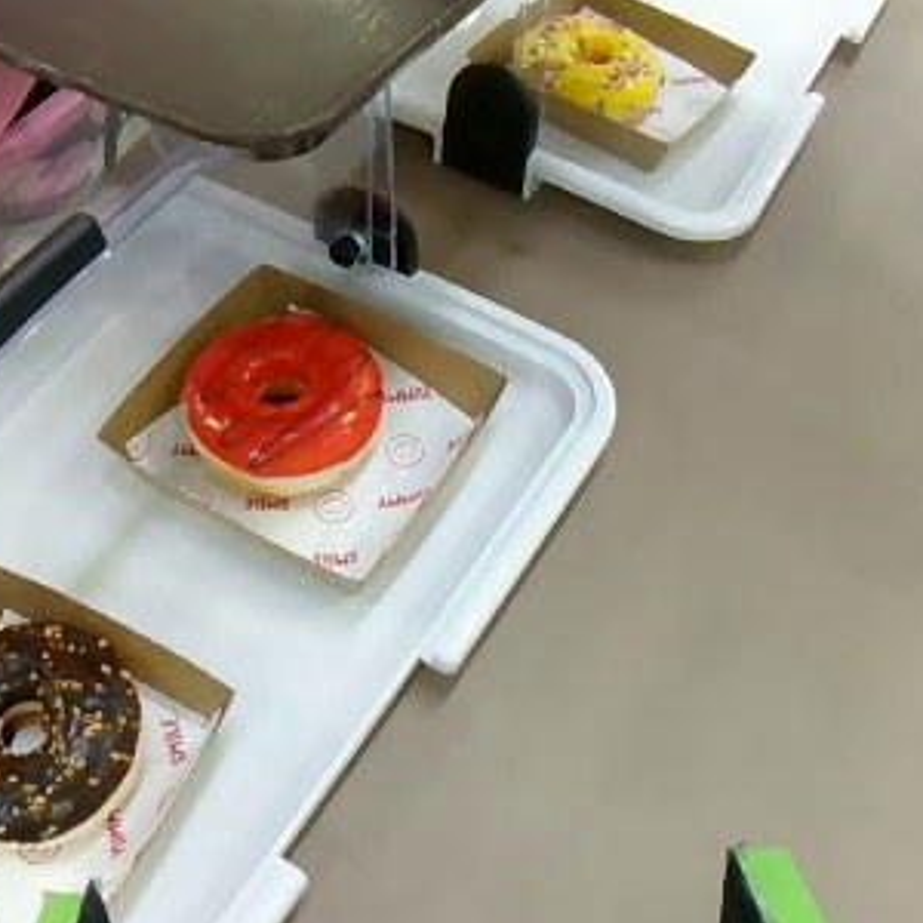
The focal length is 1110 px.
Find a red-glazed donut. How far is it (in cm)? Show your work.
Pixel: (284, 395)
Edges: (189, 430), (380, 382)
Size in pixels = sqrt((380 - 189)^2 + (430 - 382)^2) = 197 px
Real size ≈ 8.8 cm
Depth = focal length * real size / size in pixels = 1110 * 8.8 / 197 = 49.6 cm
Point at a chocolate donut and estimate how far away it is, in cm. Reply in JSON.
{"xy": [32, 718], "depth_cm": 41.8}
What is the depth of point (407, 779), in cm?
44.5
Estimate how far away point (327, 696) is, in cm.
45.6
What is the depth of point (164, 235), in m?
0.59
